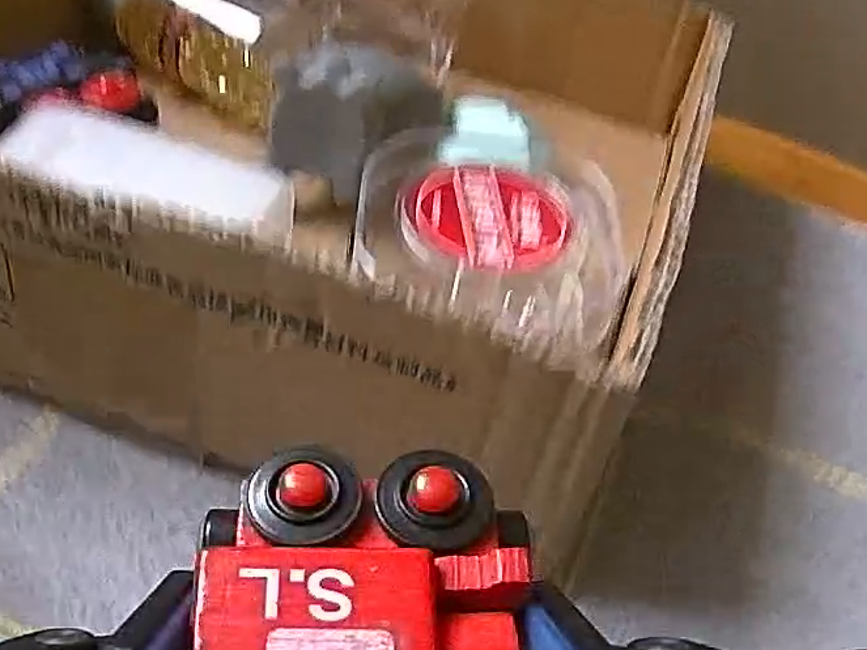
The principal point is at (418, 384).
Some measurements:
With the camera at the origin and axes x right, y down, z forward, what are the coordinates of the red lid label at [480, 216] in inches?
(1.2, -1.7, 10.2)

